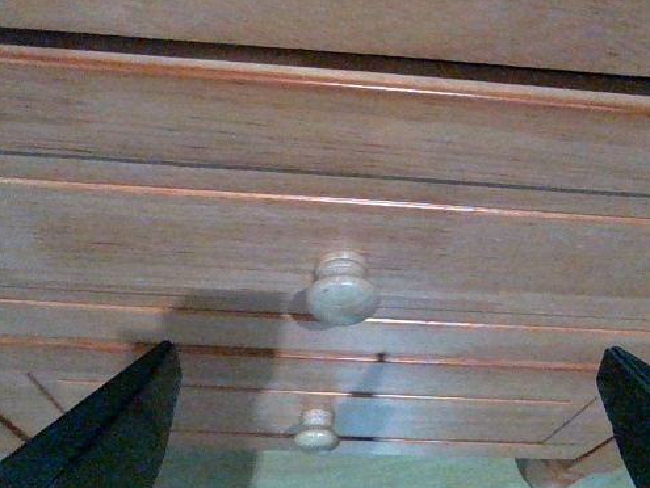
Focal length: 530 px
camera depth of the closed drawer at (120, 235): 15.8 cm
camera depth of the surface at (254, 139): 12.8 cm
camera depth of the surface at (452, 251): 16.1 cm
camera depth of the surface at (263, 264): 16.8 cm
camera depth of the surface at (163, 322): 20.0 cm
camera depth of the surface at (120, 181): 14.1 cm
